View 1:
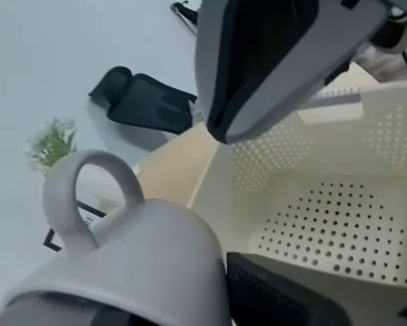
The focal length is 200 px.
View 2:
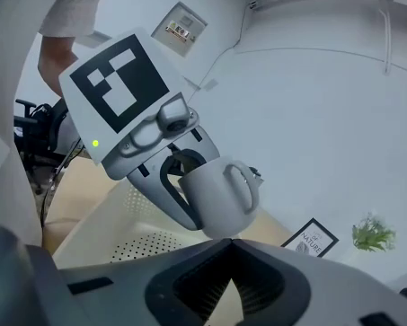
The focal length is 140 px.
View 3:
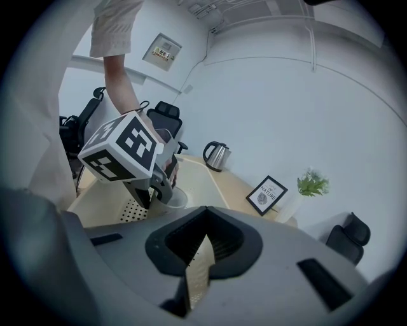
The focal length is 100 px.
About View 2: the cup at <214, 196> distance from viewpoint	14.1 cm
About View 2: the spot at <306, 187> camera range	68.5 cm
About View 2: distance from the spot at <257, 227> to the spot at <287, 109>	89.2 cm
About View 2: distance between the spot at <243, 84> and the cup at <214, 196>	151.4 cm
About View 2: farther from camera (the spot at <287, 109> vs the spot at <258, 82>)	the spot at <258, 82>
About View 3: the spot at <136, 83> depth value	111.9 cm
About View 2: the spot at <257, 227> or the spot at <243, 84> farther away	the spot at <243, 84>
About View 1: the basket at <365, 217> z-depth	21.2 cm
